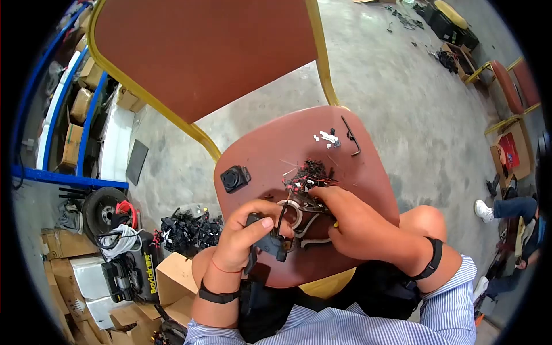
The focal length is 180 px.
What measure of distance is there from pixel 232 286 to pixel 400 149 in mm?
916

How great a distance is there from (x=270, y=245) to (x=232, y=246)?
55mm

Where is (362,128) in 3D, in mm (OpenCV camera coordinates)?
(184, -105, 357)

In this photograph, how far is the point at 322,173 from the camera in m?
0.362

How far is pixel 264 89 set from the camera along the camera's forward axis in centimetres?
92.4

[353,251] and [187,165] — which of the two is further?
[187,165]

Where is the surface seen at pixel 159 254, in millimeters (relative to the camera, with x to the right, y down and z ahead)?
(-909, 592, 998)

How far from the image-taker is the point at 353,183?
0.346 meters

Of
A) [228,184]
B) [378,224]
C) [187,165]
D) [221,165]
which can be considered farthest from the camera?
[187,165]

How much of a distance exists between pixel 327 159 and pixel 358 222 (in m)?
0.183

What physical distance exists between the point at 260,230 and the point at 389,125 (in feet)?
2.910

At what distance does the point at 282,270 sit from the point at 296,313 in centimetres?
14.8

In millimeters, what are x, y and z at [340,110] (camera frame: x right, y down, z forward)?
(140, -153, 377)

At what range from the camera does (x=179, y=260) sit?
0.668 metres

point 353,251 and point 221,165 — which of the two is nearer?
point 353,251

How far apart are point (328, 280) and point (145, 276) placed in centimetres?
106.2

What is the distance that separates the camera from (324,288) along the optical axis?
0.484 meters

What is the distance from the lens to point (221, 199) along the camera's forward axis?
0.414 m

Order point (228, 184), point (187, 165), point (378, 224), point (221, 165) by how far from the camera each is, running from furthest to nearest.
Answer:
point (187, 165) → point (221, 165) → point (228, 184) → point (378, 224)

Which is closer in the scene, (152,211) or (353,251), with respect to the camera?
(353,251)

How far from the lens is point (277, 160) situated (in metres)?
0.390

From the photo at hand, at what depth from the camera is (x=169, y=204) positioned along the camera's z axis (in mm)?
950

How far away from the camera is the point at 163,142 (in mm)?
1020
